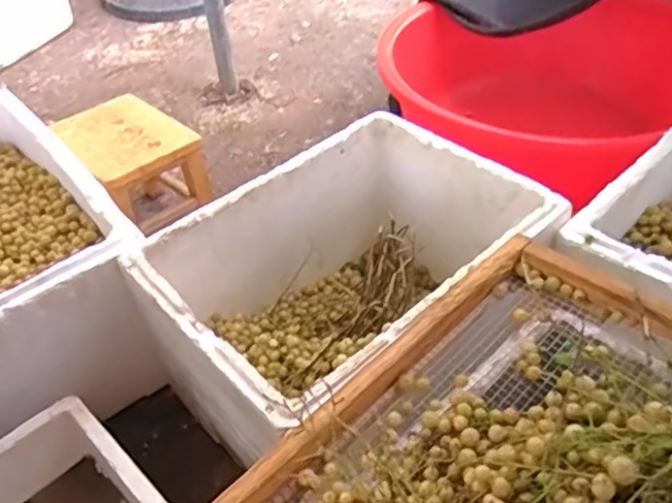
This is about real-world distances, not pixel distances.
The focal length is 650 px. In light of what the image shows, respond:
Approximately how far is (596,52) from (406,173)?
0.547 metres

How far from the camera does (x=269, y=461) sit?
1.811 feet

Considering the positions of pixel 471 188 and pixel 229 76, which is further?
pixel 229 76

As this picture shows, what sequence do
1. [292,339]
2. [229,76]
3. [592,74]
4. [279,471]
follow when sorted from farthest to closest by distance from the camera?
[229,76] > [592,74] > [292,339] > [279,471]

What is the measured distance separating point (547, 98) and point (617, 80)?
141mm

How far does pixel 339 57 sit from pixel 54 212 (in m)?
0.933

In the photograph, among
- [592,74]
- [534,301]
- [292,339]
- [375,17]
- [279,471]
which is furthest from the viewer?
[375,17]

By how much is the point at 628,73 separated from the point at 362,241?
0.629 m

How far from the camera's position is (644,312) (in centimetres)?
64.4

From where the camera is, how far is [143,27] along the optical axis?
1839 millimetres

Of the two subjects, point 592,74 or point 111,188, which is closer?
point 111,188

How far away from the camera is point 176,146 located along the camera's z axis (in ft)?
3.589

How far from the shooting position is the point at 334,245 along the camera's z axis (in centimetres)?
106.9

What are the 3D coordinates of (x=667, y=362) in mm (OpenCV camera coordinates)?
(320, 108, 624)

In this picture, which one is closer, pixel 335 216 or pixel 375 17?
pixel 335 216

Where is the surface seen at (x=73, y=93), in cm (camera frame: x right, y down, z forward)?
(-66.8, -40.2, 167.3)

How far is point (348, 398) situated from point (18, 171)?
0.771 metres

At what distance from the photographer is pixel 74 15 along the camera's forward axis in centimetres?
193.5

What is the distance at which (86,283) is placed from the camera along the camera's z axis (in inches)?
32.11

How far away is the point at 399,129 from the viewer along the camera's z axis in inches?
38.98

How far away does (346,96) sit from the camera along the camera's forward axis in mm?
1537

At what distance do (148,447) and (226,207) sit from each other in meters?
0.375

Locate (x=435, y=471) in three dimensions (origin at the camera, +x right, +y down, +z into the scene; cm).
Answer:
(8.6, 18.9, 55.7)
